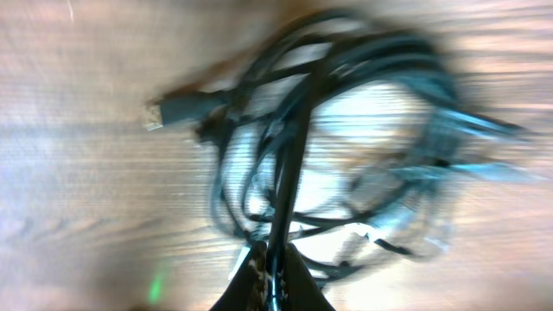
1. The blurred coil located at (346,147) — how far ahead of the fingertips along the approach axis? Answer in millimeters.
Looks like 78 mm.
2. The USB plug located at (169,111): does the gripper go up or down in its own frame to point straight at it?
Move up.
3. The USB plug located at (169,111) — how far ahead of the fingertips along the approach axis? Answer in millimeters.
Looks like 78 mm.
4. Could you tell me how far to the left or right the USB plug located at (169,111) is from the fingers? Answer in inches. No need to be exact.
Close to 2 in left.
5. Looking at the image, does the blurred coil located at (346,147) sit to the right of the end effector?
yes
